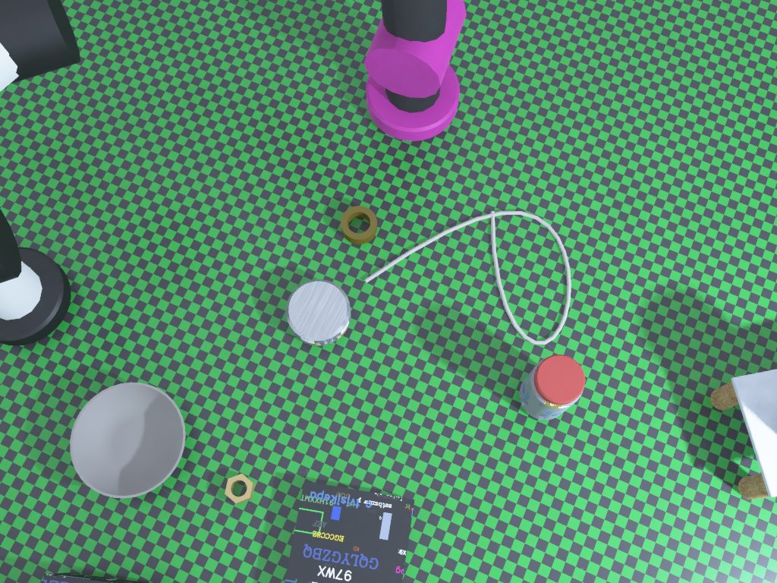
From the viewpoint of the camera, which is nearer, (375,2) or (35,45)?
(35,45)

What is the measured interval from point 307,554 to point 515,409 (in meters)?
0.322

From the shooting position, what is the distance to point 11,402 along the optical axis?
1.097 meters

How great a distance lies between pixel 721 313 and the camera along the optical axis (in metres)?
1.134

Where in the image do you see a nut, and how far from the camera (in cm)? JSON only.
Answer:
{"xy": [232, 483], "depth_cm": 105.0}

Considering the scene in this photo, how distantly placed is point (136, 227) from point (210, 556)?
18.07 inches

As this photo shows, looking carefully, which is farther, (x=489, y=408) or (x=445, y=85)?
(x=445, y=85)

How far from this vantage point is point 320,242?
3.821 ft

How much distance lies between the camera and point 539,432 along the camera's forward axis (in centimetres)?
108.6

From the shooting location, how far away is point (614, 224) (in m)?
1.173

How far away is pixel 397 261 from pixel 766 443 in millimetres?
516

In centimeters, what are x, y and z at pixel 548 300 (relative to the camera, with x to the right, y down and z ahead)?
(21.9, 1.2, 114.0)

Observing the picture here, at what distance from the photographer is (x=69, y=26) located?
926 millimetres

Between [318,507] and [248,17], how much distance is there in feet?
2.416

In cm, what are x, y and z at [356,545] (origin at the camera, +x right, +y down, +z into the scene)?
(-3.9, 30.9, 101.8)

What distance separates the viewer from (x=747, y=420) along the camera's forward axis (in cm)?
100.5

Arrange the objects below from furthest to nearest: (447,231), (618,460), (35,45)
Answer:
(447,231) → (618,460) → (35,45)

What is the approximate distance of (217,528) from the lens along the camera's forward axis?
3.442ft
